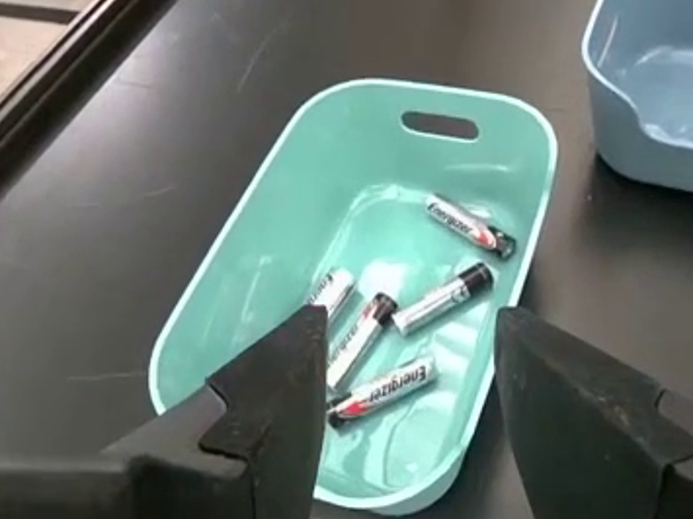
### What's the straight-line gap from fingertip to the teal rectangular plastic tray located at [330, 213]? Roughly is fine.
approx. 7 in

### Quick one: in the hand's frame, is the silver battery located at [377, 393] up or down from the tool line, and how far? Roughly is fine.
down by 3 in

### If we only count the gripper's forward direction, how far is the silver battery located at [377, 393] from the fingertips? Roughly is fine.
approx. 4 in

